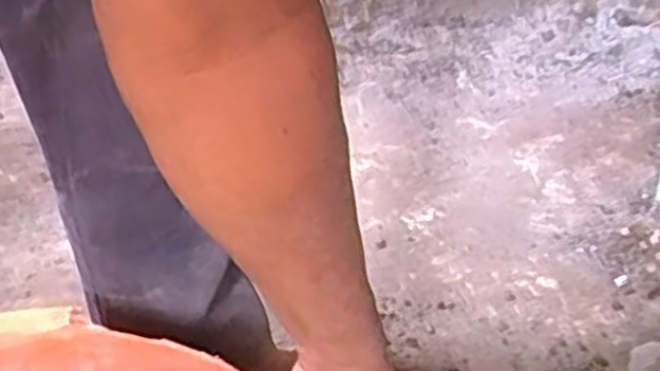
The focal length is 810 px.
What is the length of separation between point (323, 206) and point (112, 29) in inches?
5.34

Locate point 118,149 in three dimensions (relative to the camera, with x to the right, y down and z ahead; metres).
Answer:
(-0.134, -0.022, 0.510)

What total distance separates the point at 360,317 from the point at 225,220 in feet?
0.362

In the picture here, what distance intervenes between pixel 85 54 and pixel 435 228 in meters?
0.459

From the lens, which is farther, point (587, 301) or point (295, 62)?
point (587, 301)

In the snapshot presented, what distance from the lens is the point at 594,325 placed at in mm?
694

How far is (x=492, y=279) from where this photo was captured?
76.4 cm

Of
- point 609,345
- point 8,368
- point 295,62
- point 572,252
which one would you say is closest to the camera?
point 295,62

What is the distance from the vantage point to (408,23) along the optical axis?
116.9cm

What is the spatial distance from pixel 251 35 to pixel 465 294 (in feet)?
1.566

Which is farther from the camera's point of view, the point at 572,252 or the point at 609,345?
the point at 572,252

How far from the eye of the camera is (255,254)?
0.408 metres

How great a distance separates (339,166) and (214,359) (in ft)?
0.624

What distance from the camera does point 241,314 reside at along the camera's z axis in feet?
2.096

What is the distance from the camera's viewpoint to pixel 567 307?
2.356 feet

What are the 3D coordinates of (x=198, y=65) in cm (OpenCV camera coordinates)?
(-5.3, -4.8, 33.0)

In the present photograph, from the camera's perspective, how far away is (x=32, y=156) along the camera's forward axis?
106.9 centimetres

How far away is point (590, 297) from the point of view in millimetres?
721

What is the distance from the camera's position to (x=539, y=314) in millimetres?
718

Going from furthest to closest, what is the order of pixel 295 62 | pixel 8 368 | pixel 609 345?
pixel 609 345
pixel 8 368
pixel 295 62

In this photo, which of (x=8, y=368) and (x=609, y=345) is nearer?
(x=8, y=368)

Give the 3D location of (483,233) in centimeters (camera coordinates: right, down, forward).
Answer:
(15.5, 4.9, 81.8)

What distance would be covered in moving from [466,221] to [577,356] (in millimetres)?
213
